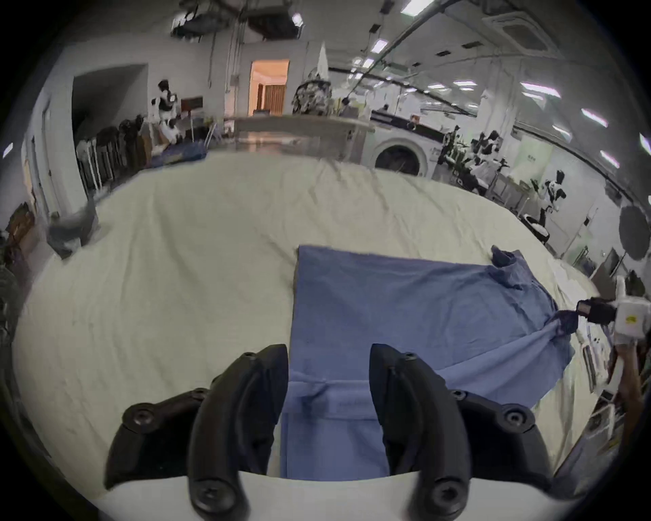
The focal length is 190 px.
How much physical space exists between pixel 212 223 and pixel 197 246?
0.065 metres

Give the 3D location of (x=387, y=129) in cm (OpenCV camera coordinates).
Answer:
(40.9, -87.3, 105.1)

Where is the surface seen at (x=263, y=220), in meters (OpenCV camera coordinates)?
(-0.116, -0.076, 0.342)

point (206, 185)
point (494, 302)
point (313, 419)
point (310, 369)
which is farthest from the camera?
point (206, 185)

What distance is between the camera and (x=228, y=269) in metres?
0.247

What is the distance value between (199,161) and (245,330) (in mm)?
720

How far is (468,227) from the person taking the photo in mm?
470

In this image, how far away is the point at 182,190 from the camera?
1.287ft

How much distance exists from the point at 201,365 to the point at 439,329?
295 millimetres

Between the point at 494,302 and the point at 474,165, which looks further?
the point at 474,165

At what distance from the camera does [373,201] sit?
476 millimetres

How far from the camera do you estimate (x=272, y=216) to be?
35.5 centimetres

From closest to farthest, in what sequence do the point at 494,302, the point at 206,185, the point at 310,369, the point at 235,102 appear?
1. the point at 310,369
2. the point at 494,302
3. the point at 206,185
4. the point at 235,102

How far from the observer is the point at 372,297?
250 mm

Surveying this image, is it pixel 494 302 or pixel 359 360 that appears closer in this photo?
pixel 359 360

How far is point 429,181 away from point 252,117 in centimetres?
99.7

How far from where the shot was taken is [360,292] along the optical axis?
0.253 meters

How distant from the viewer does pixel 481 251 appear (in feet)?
1.268

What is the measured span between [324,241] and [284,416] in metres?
0.258

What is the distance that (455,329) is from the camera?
22.7 cm

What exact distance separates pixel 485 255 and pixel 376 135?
1.091 meters

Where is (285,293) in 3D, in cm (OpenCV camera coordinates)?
(-5.1, 4.1, 23.8)
